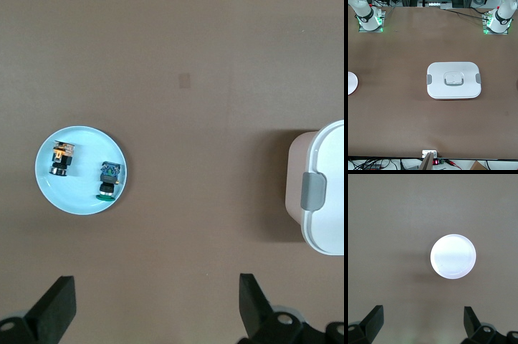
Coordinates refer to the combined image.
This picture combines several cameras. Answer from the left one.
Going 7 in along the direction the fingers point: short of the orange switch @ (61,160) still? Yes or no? Yes
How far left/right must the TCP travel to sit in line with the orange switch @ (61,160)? About 8 in to the left.
